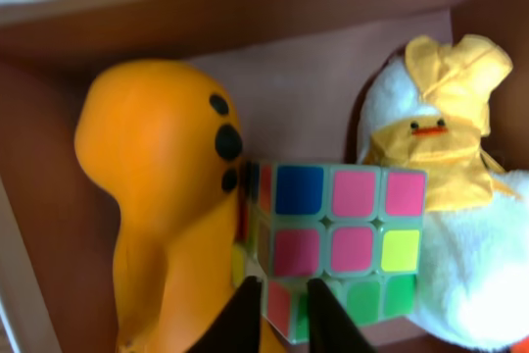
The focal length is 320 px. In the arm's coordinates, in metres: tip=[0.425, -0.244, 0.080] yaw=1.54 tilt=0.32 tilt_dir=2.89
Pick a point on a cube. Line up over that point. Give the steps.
Cube: at (353, 246)
Spot straight below the gripper: (282, 286)
Gap right in the image ≈ 0.024 m
Gap up in the image ≈ 0.009 m
Image right, in the arm's axes = (cos(yaw), sin(yaw)) = (cos(1.54), sin(1.54)) = (0.031, 1.000)
Image up, in the arm's axes = (-sin(yaw), cos(yaw)) = (-1.000, 0.031)
Move = gap right × image right + gap up × image up = 0.024 × (0.031, 1.000) + 0.009 × (-1.000, 0.031) = (-0.008, 0.024) m
New position = tip + move = (0.425, -0.244) + (-0.008, 0.024) = (0.417, -0.220) m
Length of the move = √((-0.008)² + 0.024²) = 0.025 m
Lined up before the move (within 0.02 m)? 0.025 ≥ 0.02, so no
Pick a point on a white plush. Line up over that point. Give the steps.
White plush: at (492, 265)
Spot straight below the gripper: (282, 286)
Gap right in the image ≈ 0.072 m
Gap up in the image ≈ 0.002 m
Image right, in the arm's axes = (cos(yaw), sin(yaw)) = (cos(1.54), sin(1.54)) = (0.031, 1.000)
Image up, in the arm's axes = (-sin(yaw), cos(yaw)) = (-1.000, 0.031)
Move = gap right × image right + gap up × image up = 0.072 × (0.031, 1.000) + 0.002 × (-1.000, 0.031) = (0.000, 0.072) m
New position = tip + move = (0.425, -0.244) + (0.000, 0.072) = (0.425, -0.172) m
Length of the move = √(0.000² + 0.072²) = 0.072 m
Lined up before the move (within 0.02 m)? 0.072 ≥ 0.02, so no
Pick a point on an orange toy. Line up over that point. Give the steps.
Orange toy: at (159, 143)
Spot straight below the gripper: (282, 286)
Gap right in the image ≈ -0.042 m
Gap up in the image ≈ 0.042 m
Image right, in the arm's axes = (cos(yaw), sin(yaw)) = (cos(1.54), sin(1.54)) = (0.031, 1.000)
Image up, in the arm's axes = (-sin(yaw), cos(yaw)) = (-1.000, 0.031)
Move = gap right × image right + gap up × image up = -0.042 × (0.031, 1.000) + 0.042 × (-1.000, 0.031) = (-0.043, -0.041) m
New position = tip + move = (0.425, -0.244) + (-0.043, -0.041) = (0.382, -0.285) m
Length of the move = √((-0.043)² + (-0.041)²) = 0.059 m
Lined up before the move (within 0.02 m)? 0.059 ≥ 0.02, so no
